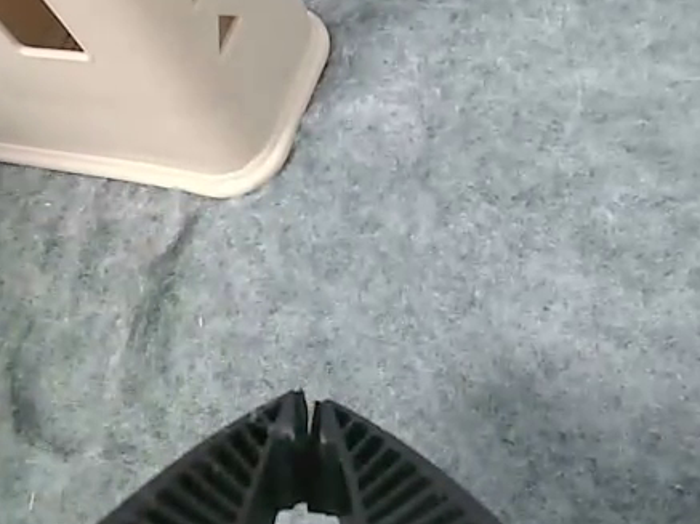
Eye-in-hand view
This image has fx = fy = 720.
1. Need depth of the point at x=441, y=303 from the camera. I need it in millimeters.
186 mm
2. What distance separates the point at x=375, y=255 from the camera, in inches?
7.7 in
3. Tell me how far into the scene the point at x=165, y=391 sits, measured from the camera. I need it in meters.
0.193 m
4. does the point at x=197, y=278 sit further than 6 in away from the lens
Yes
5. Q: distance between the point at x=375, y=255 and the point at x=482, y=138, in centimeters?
4.6 cm
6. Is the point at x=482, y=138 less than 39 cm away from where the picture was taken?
Yes
